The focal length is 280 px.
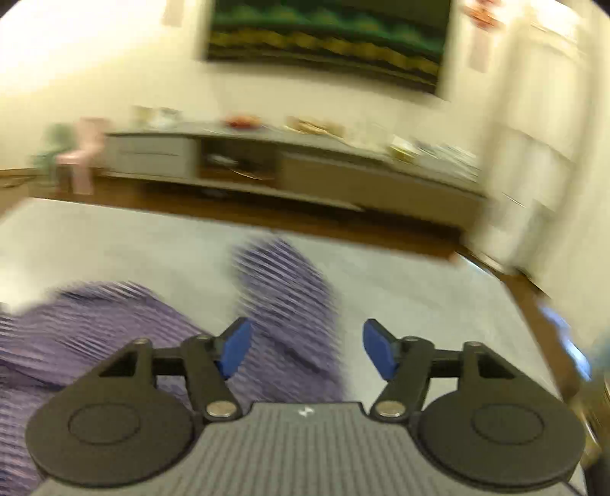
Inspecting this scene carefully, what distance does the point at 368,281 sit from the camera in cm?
43.0

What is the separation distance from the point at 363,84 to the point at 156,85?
54.14 inches

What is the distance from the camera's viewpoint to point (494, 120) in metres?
1.470

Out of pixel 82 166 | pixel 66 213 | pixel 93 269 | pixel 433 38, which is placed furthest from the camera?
pixel 82 166

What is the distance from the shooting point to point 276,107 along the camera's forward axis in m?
1.568

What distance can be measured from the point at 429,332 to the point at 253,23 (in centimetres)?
175.0

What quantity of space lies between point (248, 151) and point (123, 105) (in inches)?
43.63

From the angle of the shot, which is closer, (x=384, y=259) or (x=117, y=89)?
(x=384, y=259)

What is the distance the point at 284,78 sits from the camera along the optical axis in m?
1.455

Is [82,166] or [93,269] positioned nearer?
[93,269]

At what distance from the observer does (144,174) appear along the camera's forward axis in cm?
147.9

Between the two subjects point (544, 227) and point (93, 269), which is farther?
point (544, 227)

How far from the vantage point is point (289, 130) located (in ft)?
5.254

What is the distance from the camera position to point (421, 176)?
1434 millimetres

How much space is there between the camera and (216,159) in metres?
1.540

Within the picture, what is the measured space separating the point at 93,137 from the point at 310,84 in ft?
5.675

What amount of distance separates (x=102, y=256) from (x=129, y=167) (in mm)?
1461

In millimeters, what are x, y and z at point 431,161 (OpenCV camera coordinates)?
(771, -659, 1606)

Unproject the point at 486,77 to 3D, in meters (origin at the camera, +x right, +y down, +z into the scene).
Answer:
(1.169, -1.243, 1.302)

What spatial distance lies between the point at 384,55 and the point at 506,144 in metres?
0.893

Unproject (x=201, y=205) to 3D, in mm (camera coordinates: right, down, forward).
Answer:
(-642, -359, 1595)

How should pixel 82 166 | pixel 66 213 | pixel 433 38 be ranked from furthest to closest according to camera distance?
pixel 82 166 → pixel 433 38 → pixel 66 213

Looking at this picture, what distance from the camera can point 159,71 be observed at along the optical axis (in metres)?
1.387
